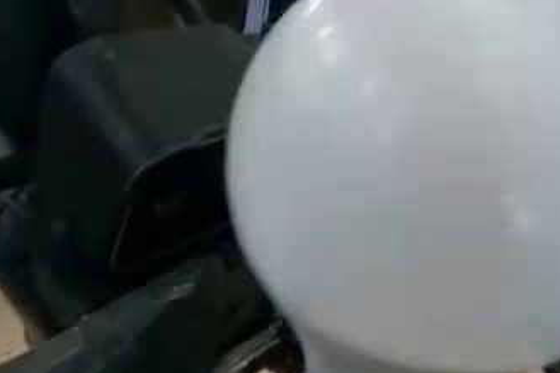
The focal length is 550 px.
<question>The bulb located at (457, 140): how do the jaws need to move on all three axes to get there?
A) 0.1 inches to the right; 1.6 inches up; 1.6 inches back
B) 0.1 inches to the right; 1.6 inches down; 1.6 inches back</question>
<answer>A) 0.1 inches to the right; 1.6 inches up; 1.6 inches back</answer>
